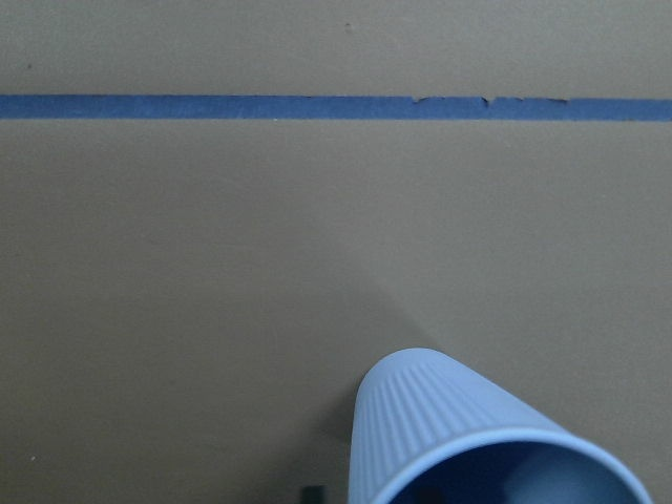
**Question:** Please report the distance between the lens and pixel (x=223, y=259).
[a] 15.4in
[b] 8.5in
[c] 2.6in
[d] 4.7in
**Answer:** b

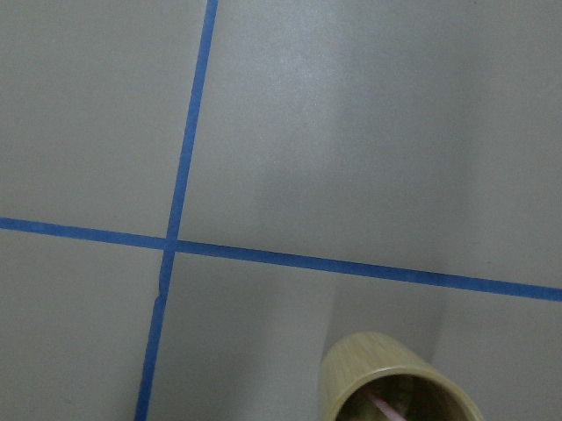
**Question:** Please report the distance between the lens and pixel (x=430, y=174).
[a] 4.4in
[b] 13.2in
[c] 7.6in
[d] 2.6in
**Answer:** b

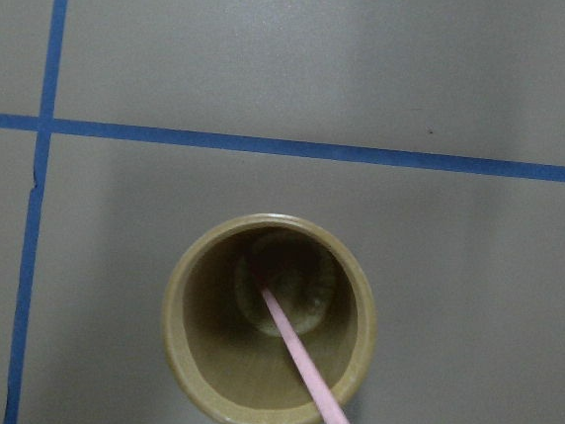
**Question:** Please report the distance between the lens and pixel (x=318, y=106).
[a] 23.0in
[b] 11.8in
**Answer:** b

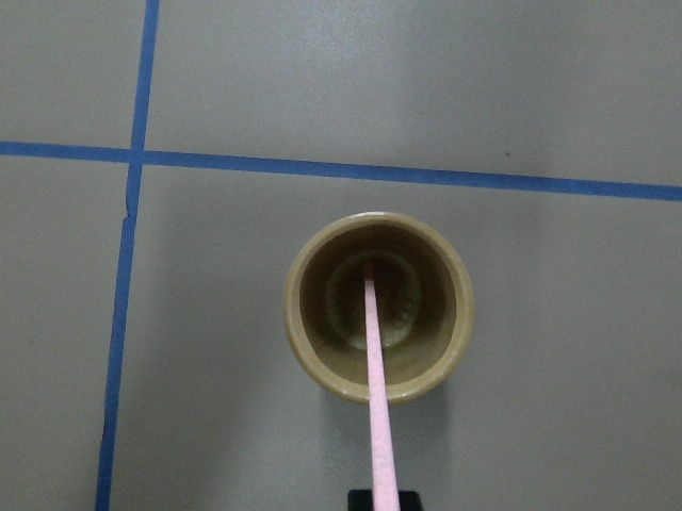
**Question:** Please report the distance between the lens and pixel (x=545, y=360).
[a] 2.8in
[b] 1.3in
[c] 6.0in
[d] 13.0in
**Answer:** d

